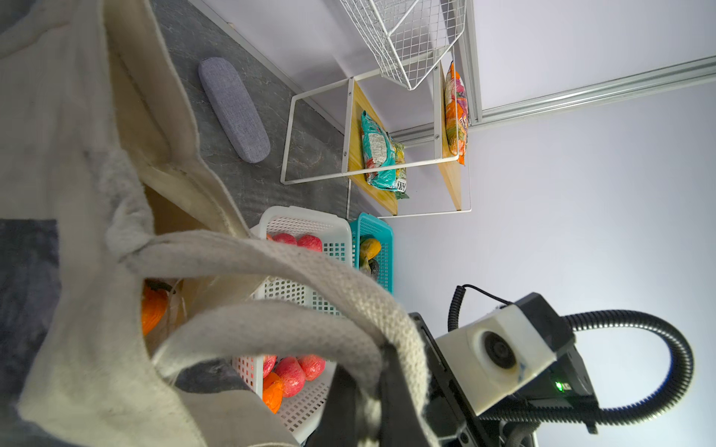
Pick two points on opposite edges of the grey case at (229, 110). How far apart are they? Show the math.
Real span ≈ 6.3 cm
Edge pixels: (217, 117), (252, 100)
Span in the image = sqrt((252 - 217)^2 + (117 - 100)^2) = 39 px
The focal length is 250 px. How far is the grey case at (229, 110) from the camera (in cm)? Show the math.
Depth = focal length * real span / span in the image = 250 * 6.3 / 39 = 40.4 cm
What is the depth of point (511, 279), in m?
0.697
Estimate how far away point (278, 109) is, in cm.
54.5
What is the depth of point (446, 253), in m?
0.781
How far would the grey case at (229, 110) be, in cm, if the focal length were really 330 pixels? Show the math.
Depth = focal length * real span / span in the image = 330 * 6.3 / 39 = 53.3 cm
